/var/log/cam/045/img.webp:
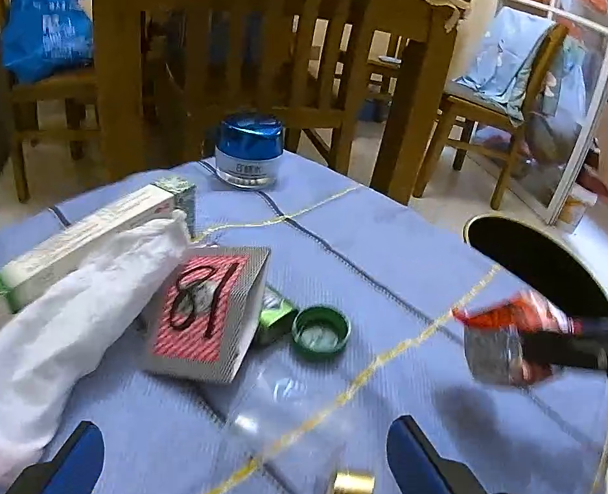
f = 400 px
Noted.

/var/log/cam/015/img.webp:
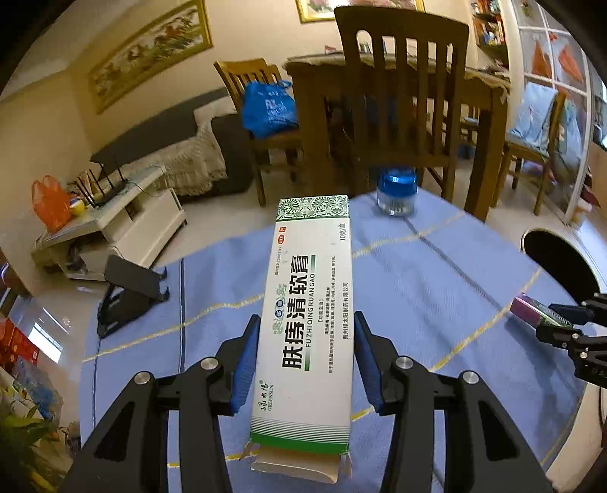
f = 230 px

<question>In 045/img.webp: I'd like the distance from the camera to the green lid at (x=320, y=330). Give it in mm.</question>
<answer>235</answer>
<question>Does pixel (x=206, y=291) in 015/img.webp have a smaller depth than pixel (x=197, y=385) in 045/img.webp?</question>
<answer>nope</answer>
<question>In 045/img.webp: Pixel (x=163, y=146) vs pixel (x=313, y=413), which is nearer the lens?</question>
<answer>pixel (x=313, y=413)</answer>
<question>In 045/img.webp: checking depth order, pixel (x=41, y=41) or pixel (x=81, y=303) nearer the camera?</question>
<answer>pixel (x=81, y=303)</answer>
